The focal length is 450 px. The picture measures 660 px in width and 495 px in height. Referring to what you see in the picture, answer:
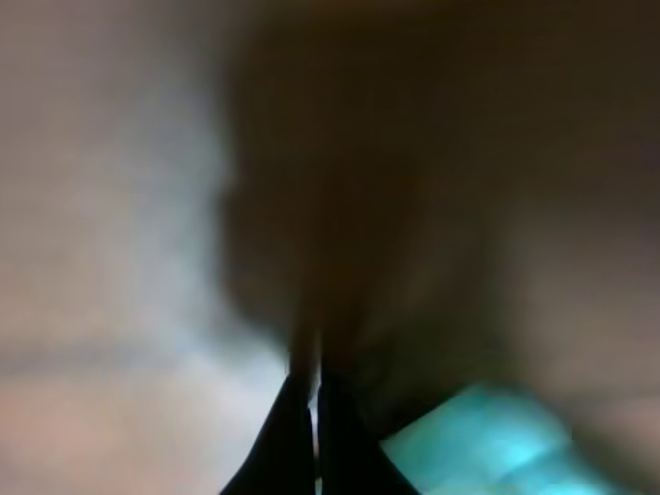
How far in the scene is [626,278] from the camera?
3.37 inches

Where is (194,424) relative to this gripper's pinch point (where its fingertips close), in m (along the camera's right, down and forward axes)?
(-0.027, 0.009, 0.012)

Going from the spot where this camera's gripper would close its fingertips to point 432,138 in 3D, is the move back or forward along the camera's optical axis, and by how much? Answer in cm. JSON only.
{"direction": "back", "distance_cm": 2.0}

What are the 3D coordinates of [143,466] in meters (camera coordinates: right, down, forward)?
(-0.049, 0.058, 0.114)

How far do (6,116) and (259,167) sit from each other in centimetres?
4.5

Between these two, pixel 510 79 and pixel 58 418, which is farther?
pixel 58 418

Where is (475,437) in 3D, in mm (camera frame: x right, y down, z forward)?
(32, 43, 102)

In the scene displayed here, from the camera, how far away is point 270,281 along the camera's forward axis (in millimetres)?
88

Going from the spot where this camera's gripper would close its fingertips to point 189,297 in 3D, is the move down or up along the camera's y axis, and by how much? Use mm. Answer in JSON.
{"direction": "up", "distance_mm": 24}

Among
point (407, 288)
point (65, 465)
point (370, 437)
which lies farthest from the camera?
point (65, 465)

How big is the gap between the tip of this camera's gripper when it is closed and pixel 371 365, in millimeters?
17

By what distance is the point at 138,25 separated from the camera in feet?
0.221

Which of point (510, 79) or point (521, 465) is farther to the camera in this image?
point (521, 465)

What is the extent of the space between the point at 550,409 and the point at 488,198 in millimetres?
54

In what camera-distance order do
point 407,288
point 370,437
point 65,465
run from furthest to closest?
1. point 65,465
2. point 407,288
3. point 370,437

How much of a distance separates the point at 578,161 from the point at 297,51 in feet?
0.162

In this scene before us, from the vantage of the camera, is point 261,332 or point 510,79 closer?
point 510,79

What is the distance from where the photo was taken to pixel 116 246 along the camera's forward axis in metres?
0.085

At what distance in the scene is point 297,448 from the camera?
2.55 inches

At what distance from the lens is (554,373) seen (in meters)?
0.096

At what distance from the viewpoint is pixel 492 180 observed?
0.078m

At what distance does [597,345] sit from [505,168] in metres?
0.044

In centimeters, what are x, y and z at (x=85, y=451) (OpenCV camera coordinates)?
(-6.4, 5.4, 11.3)

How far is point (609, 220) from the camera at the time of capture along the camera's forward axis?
3.17 inches

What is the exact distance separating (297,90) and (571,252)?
57 mm

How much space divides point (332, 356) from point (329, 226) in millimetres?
30

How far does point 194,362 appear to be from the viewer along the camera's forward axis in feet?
0.320
